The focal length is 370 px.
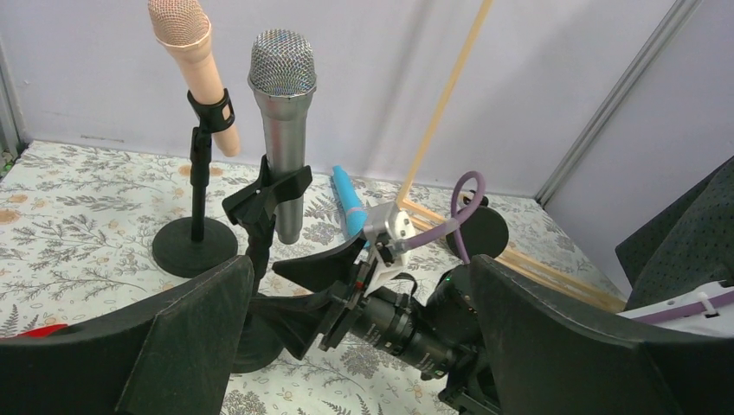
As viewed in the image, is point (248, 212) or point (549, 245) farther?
point (549, 245)

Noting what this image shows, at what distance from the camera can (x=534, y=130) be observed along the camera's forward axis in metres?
0.911

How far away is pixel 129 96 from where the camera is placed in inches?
24.30

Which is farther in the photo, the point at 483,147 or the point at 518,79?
the point at 483,147

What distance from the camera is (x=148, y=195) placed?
58.6cm

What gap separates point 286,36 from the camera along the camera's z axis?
256 millimetres

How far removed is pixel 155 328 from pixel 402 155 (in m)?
0.794

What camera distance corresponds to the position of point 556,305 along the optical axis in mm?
90

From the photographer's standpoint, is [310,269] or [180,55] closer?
[180,55]

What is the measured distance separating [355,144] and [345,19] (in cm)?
24.9

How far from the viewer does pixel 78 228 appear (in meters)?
0.497

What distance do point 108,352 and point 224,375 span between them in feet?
0.195

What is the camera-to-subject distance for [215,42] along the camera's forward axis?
599 millimetres

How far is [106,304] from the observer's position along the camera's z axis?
16.93 inches

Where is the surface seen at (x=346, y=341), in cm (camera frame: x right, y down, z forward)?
(-2.9, 17.3, 49.3)

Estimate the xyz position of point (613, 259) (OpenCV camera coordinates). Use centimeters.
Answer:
(56.4, 11.1, 85.0)

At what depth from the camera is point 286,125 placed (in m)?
0.289

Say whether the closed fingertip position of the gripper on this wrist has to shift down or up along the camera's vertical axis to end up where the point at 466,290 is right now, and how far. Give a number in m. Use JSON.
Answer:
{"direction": "down", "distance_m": 0.048}

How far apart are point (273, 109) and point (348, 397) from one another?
33.9cm

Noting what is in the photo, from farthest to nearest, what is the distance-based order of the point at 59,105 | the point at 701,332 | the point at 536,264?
1. the point at 536,264
2. the point at 59,105
3. the point at 701,332

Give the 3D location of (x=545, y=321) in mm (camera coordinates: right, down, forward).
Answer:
(42, 26, 88)

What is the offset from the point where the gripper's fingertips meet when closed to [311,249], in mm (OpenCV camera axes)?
(-92, 43, 459)

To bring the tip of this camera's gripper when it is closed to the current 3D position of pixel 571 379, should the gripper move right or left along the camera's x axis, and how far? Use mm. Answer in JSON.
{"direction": "right", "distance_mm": 45}

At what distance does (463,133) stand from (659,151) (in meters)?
0.432

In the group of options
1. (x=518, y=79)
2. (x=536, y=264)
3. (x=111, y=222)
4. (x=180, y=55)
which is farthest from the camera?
(x=518, y=79)

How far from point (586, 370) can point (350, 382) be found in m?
0.422

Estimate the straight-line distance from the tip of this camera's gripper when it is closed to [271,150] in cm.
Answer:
19.5
